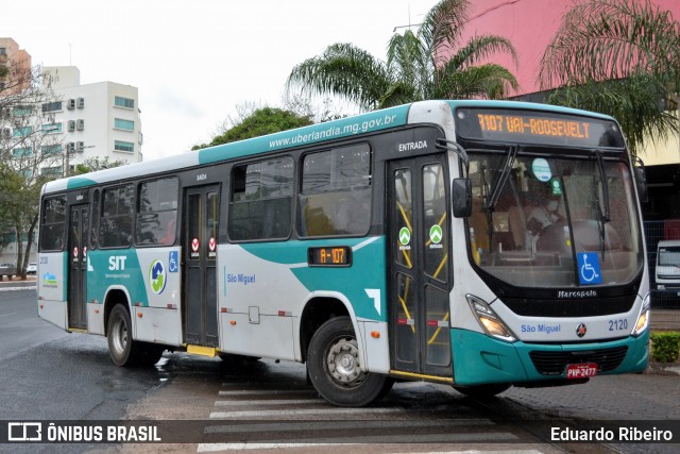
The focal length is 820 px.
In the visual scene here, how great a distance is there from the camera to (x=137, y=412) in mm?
8984

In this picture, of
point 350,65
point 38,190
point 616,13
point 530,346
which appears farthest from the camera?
point 38,190

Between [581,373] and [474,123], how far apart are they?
2.53m

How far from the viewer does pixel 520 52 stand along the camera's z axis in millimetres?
25531

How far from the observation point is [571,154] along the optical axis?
805cm

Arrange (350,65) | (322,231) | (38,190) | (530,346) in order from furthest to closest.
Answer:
(38,190), (350,65), (322,231), (530,346)

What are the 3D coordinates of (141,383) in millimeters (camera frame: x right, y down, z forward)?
(-2727, 2149, 11250)

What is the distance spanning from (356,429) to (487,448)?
136cm

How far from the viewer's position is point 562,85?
14289 millimetres

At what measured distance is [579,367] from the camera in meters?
7.52

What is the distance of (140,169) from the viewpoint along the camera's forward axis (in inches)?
498

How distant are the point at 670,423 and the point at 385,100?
10.3m

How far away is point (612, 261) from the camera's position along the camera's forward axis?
7922mm

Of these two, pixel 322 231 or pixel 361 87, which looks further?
pixel 361 87

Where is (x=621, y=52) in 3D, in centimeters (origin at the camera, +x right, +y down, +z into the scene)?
(477, -296, 1387)

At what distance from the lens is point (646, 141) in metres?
18.2

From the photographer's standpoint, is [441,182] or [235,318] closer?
[441,182]

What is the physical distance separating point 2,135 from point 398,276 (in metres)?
48.6

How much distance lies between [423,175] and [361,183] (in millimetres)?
888

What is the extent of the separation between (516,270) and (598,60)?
7.41m

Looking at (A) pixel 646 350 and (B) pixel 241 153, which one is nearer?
(A) pixel 646 350

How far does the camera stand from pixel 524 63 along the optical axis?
2520 centimetres

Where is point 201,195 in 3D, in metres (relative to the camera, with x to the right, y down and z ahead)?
(-1.91, -0.44, 11.29)
